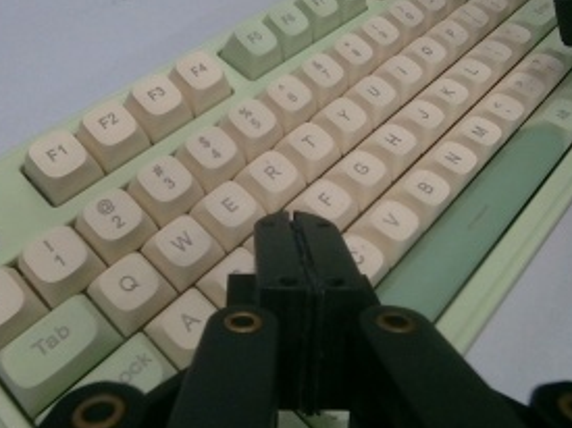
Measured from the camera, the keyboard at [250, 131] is 150 mm away.
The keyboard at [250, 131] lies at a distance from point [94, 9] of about 146 mm.
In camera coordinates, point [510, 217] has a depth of 155 mm.
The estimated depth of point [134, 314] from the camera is 114 mm.
